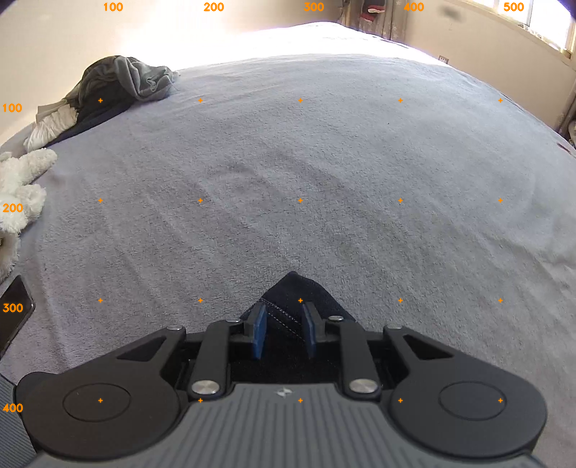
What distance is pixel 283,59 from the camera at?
~663 millimeters.
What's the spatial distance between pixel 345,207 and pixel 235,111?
~290 millimeters.
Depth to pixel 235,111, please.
~436 millimeters.
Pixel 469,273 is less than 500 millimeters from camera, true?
Yes.
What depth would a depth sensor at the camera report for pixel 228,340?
~82 millimeters.
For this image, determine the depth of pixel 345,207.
~293 millimeters.
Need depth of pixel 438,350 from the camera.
~67 millimeters.
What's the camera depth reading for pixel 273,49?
~763 millimeters.
